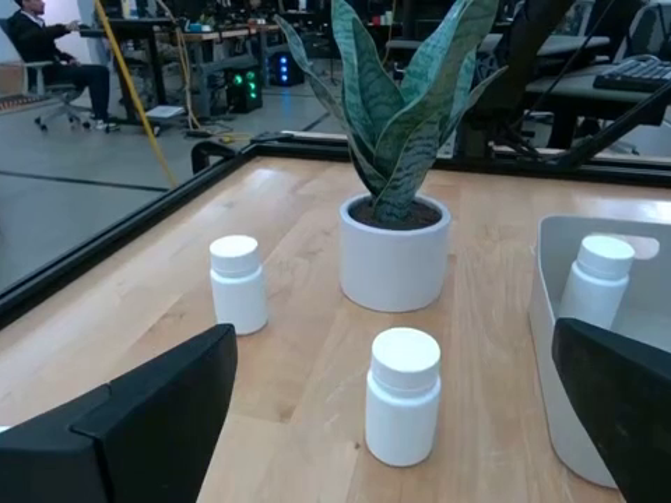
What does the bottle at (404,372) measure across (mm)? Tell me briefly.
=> For the bottle at (404,372), the width is 38 mm.
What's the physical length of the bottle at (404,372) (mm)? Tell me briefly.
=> The overall length of the bottle at (404,372) works out to 79 mm.
